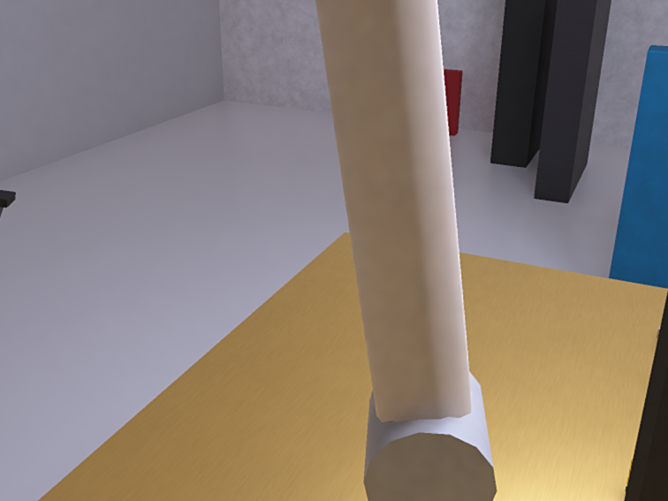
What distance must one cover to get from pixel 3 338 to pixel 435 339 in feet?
6.37

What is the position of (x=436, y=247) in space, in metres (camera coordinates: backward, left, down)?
(-0.451, -0.060, -0.002)

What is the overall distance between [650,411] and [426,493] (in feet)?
0.52

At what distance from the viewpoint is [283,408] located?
0.79 metres

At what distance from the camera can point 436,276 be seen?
0.46 metres

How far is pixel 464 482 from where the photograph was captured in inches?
19.41

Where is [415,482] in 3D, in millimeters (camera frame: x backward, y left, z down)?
(-496, -53, 152)

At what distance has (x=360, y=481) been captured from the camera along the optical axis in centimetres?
69.3

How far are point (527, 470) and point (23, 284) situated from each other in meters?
2.10

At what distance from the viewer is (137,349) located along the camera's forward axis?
2.09 meters

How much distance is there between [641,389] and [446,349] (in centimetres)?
45.0

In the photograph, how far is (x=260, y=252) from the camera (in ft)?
8.83

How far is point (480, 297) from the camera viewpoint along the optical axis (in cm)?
102.9

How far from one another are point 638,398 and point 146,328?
5.346 feet

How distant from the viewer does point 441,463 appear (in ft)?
1.60

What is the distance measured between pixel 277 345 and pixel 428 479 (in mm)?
435

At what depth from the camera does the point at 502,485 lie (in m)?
0.69

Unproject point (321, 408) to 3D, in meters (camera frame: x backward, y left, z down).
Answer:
(-0.794, 0.013, 0.165)
